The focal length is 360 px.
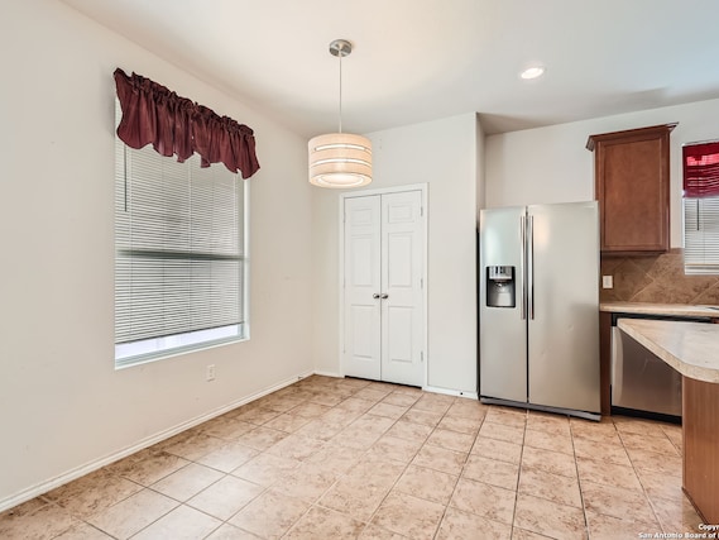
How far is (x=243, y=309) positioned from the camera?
10.9 ft

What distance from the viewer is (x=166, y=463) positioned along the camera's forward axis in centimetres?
224

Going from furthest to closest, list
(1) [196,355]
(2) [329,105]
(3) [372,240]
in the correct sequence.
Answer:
(3) [372,240] → (2) [329,105] → (1) [196,355]

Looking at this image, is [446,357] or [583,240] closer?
[583,240]

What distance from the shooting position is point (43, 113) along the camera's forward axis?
1.97 metres

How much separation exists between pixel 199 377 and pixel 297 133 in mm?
2701

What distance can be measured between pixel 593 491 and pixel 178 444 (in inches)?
101

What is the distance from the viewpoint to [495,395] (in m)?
3.31

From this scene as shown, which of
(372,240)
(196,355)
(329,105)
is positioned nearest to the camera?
(196,355)

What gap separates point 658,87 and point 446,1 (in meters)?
2.23

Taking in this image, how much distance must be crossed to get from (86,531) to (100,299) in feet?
4.01

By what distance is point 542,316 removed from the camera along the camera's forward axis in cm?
315

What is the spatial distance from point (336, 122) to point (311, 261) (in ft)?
5.14

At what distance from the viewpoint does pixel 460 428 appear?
283 cm

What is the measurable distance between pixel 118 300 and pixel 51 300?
1.20 feet

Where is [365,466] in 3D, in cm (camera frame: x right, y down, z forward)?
(4, 121, 225)

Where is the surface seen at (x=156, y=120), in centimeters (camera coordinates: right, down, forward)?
(-137, -100, 241)

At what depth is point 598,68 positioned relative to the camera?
276 centimetres

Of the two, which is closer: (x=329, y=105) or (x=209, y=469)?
(x=209, y=469)

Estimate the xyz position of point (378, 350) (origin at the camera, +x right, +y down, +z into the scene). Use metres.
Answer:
(0.20, 0.89, 3.99)

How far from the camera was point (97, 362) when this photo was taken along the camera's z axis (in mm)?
2186

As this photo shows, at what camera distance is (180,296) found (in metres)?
2.73

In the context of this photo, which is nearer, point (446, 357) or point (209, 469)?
point (209, 469)
